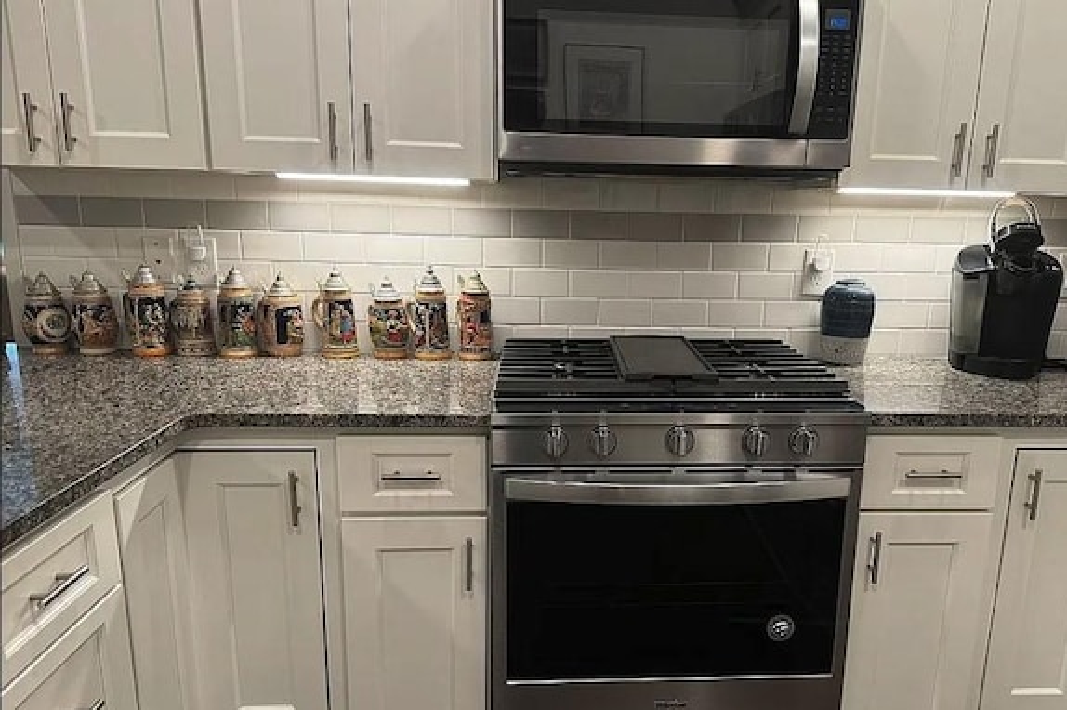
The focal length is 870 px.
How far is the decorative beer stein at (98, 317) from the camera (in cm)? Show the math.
Edge pixels: (88, 270), (99, 355)
Actual size ≈ 21.6 cm
Apparent size = √((99 − 88)² + (355 − 270)²) = 86 px
Depth = focal length × actual size ÷ apparent size = 870 × 21.6 ÷ 86 = 218.5 cm
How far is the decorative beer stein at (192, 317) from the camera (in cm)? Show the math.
Edge pixels: (187, 276), (197, 356)
Actual size ≈ 20.4 cm
Apparent size = √((197 − 187)² + (356 − 276)²) = 81 px
Depth = focal length × actual size ÷ apparent size = 870 × 20.4 ÷ 81 = 219.1 cm
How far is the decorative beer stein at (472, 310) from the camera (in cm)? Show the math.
Edge pixels: (472, 271), (476, 360)
Actual size ≈ 23.0 cm
Apparent size = √((476 − 472)² + (360 − 271)²) = 89 px
Depth = focal length × actual size ÷ apparent size = 870 × 23.0 ÷ 89 = 224.8 cm
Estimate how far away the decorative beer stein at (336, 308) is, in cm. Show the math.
Edge pixels: (332, 268), (340, 358)
Actual size ≈ 23.1 cm
Apparent size = √((340 − 332)² + (358 − 268)²) = 90 px
Depth = focal length × actual size ÷ apparent size = 870 × 23.1 ÷ 90 = 223.3 cm
